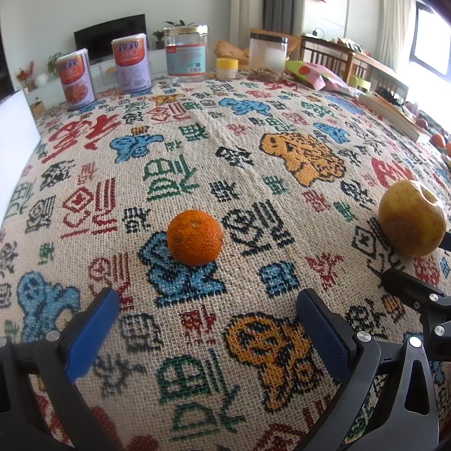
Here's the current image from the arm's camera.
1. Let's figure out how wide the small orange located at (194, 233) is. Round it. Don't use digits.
three centimetres
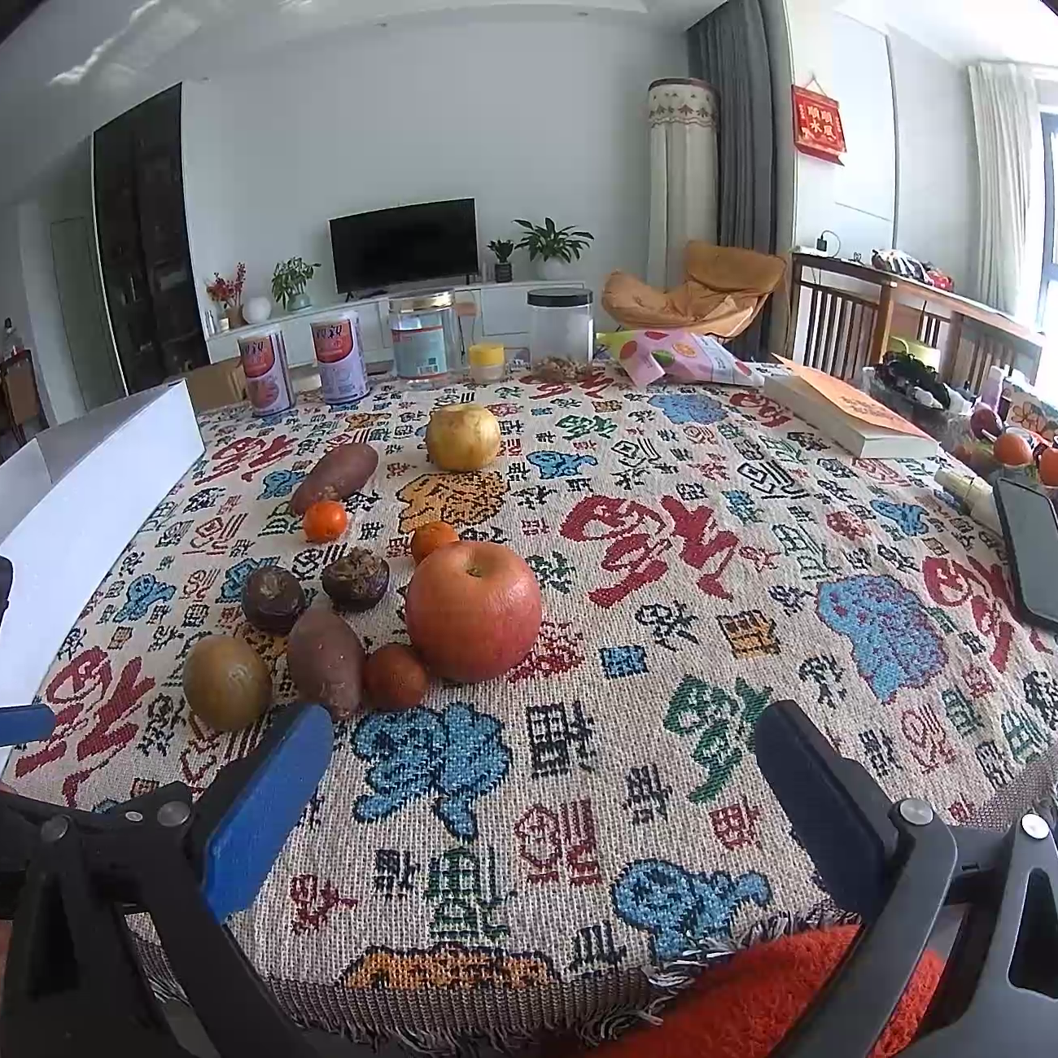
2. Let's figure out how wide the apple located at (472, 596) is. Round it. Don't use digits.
six centimetres
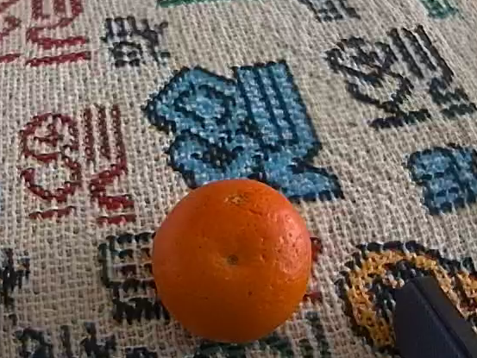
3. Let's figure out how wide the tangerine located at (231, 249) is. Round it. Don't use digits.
three centimetres
